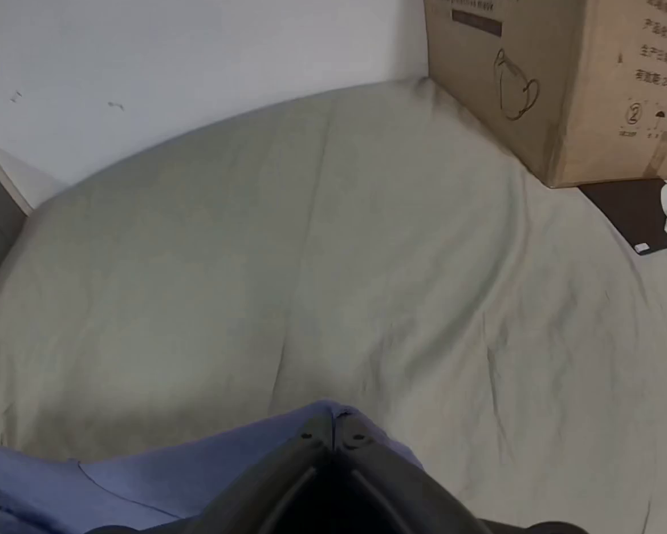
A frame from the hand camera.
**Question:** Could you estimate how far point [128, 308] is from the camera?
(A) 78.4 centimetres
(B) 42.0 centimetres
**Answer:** B

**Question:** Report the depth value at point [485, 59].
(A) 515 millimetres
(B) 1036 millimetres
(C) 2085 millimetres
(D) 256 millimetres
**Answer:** A

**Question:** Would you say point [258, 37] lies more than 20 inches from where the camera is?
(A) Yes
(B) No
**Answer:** A

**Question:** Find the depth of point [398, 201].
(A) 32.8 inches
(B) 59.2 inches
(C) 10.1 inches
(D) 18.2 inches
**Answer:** D

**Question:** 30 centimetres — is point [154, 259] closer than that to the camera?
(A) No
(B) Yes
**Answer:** A

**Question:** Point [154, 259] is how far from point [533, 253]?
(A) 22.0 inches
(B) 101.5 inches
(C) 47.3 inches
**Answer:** A

